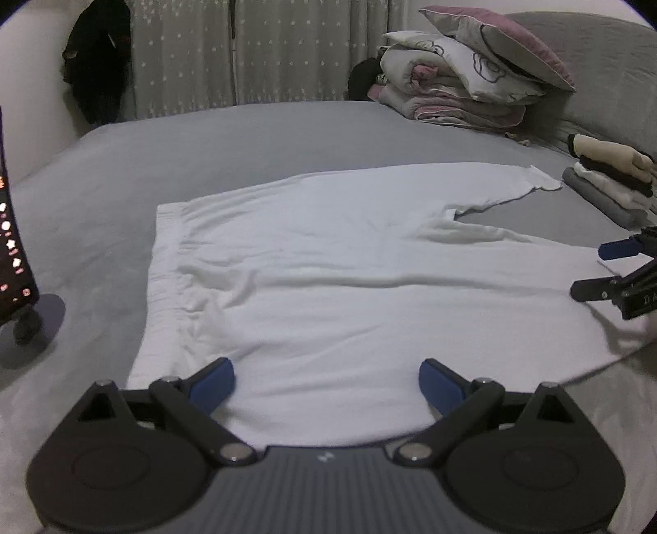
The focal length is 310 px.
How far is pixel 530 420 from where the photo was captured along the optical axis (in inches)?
2.46

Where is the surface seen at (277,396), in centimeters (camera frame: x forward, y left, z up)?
(13.7, 2.3, -5.2)

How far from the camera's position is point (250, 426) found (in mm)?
123

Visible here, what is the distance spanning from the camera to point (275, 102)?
6.455ft

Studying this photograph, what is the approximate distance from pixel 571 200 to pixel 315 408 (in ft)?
1.892

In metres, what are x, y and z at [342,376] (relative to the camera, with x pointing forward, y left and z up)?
(0.147, -0.008, -0.044)

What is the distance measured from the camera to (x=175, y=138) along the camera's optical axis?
2.100 feet

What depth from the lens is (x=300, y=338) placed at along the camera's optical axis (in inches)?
6.52

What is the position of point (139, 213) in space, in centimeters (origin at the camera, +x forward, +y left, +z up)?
(29.0, 21.0, 8.2)

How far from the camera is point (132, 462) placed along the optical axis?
0.048 metres

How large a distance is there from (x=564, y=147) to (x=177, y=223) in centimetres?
113.6

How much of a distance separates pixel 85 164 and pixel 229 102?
1.777 meters

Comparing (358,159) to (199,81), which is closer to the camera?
(358,159)

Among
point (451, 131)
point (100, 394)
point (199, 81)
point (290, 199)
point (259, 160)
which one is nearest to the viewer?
point (100, 394)

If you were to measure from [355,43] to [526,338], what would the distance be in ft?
8.092

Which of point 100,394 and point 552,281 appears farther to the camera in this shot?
point 552,281

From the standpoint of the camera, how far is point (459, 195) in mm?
346

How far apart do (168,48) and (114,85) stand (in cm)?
48.7

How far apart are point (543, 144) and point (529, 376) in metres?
1.062

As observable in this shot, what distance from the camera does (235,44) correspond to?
164.2cm

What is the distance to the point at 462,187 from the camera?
0.370 m

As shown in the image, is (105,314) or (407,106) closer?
(105,314)

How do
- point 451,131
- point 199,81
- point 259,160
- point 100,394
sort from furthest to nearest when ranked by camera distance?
1. point 199,81
2. point 451,131
3. point 259,160
4. point 100,394
